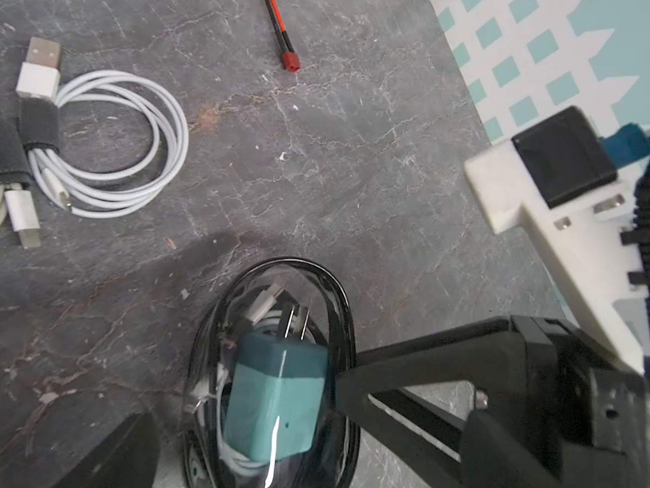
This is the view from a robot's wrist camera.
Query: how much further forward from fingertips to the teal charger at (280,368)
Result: About 1.7 inches.
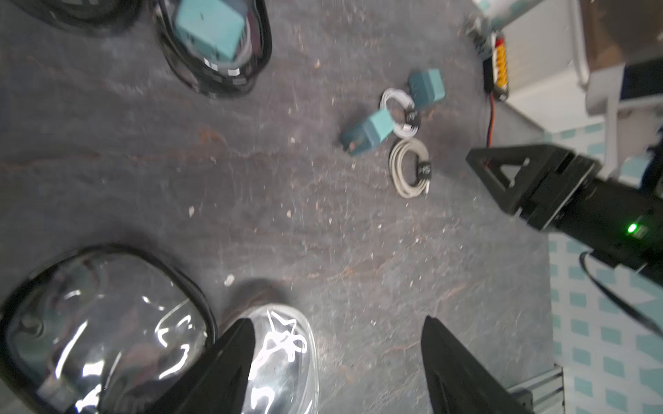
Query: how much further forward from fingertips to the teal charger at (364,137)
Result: About 6.9 inches.
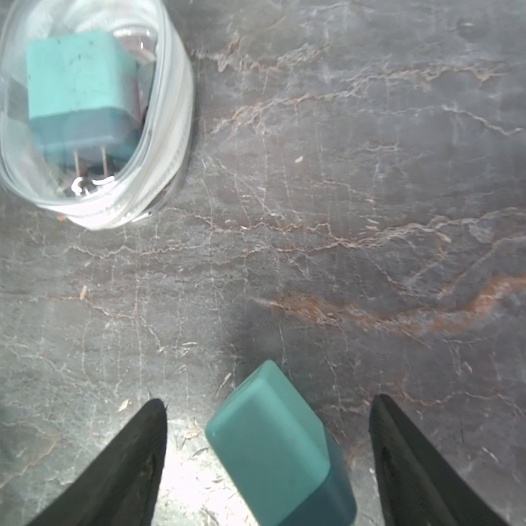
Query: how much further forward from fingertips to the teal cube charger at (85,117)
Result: About 2.8 inches.
